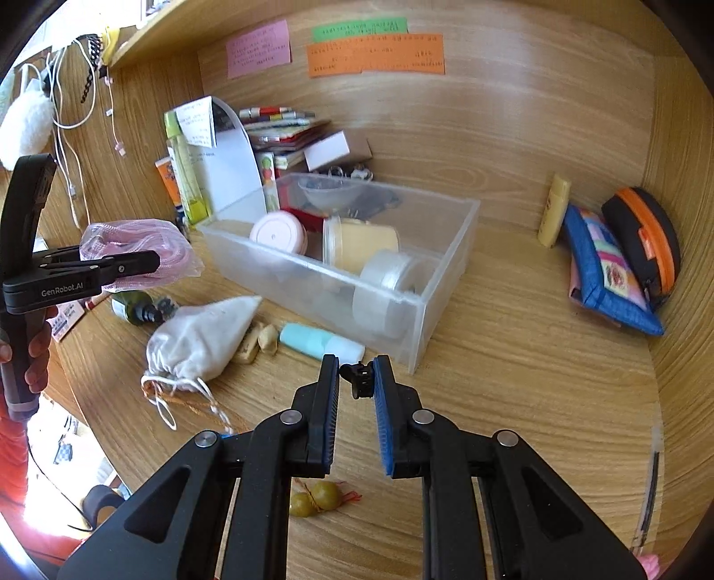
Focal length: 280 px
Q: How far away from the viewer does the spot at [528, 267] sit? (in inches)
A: roughly 11.2 in
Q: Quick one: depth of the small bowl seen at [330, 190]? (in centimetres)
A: roughly 33.5 cm
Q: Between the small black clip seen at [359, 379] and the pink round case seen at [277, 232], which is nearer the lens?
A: the small black clip
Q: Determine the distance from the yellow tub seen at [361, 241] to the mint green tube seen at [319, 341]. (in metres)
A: roughly 0.090 m
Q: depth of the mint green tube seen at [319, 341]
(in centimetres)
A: roughly 21.7 cm
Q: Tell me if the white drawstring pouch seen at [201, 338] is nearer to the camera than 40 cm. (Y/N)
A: Y
